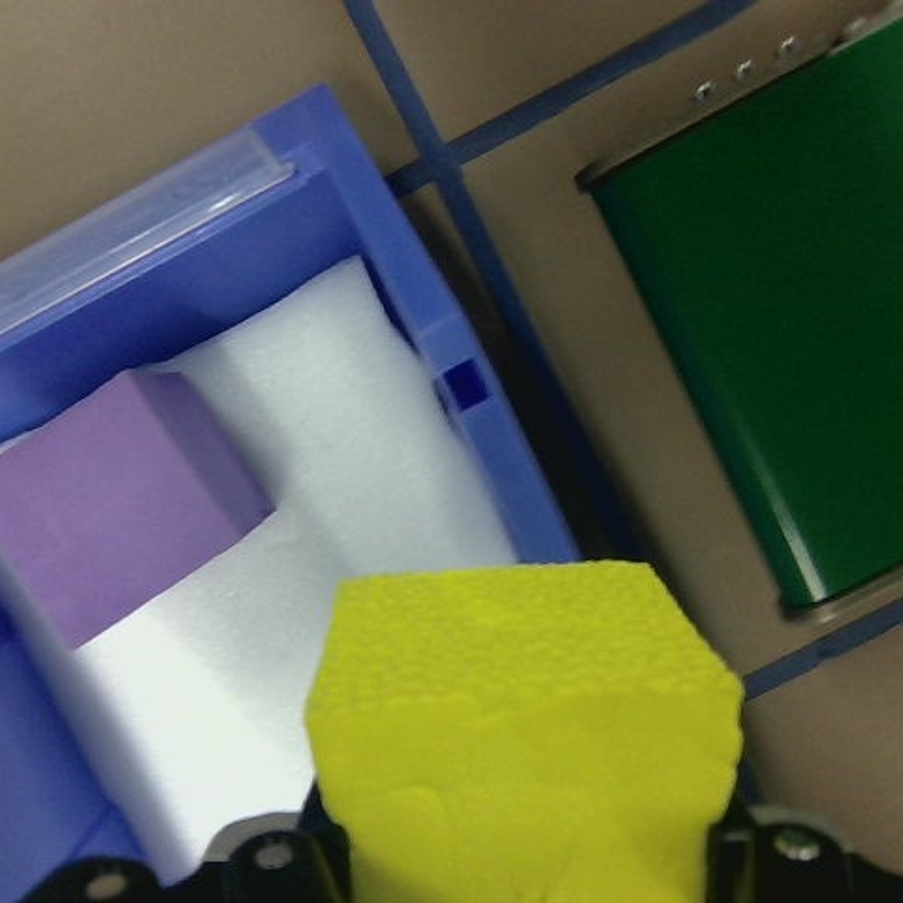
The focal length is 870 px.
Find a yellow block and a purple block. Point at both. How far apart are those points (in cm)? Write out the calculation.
Yellow block: at (525, 727), depth ≈ 11.7 cm
Purple block: at (115, 497), depth ≈ 24.8 cm
Difference in the image plane ≈ 10.7 cm
Depth difference = 24.8 - 11.7 = 13.1 cm
Distance = sqrt(difference in the image plane^2 + depth difference^2) = sqrt(10.7^2 + 13.1^2) = 16.9 cm
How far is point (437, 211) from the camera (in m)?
0.329
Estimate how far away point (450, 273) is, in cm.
33.2
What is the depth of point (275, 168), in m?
0.258
